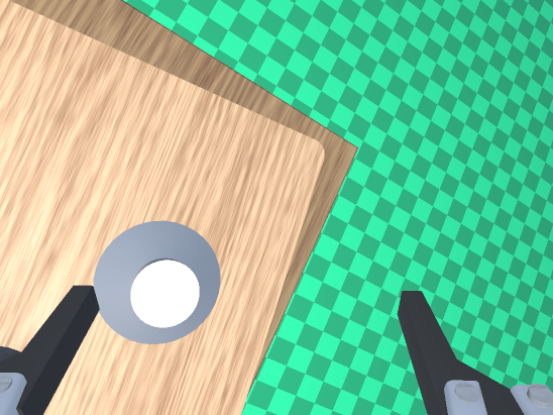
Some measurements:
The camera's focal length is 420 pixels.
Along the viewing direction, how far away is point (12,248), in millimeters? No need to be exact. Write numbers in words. Two hundred ninety-eight millimetres.
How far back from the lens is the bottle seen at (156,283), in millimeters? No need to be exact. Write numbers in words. One hundred ninety-one millimetres.
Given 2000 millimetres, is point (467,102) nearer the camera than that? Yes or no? Yes.
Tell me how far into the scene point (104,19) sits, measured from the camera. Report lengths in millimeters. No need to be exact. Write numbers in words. Three hundred twenty-four millimetres.
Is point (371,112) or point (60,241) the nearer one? Point (60,241).
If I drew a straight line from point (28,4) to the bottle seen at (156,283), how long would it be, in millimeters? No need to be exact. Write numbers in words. Two hundred forty-nine millimetres.
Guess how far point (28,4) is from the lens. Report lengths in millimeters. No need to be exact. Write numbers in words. Three hundred eight millimetres.
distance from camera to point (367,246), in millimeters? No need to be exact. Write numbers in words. One thousand one hundred fifty-two millimetres.
